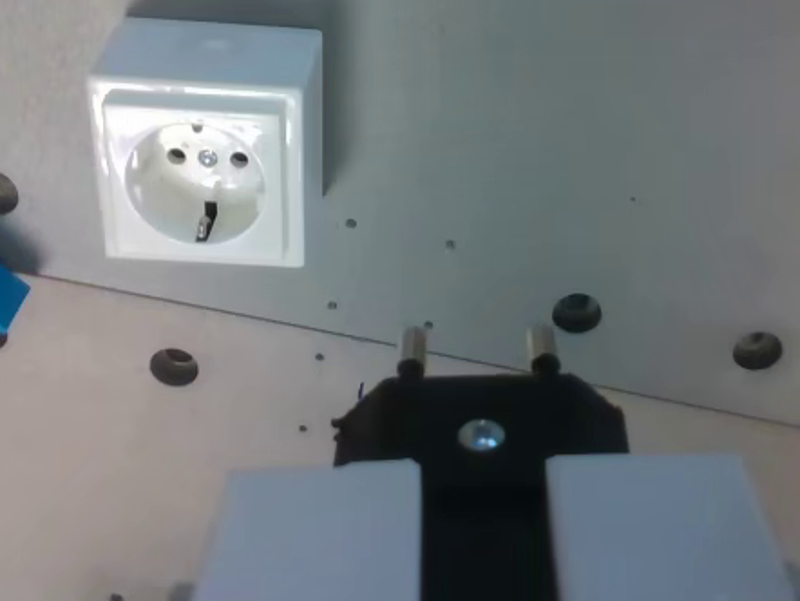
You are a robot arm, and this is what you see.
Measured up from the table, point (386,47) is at 0 centimetres.
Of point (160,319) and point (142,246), point (160,319) is lower.
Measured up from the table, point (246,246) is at 5 centimetres.
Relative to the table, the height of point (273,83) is 4 centimetres.
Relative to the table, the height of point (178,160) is 3 centimetres.
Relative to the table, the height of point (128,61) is 3 centimetres.
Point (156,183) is 4 centimetres above the table.
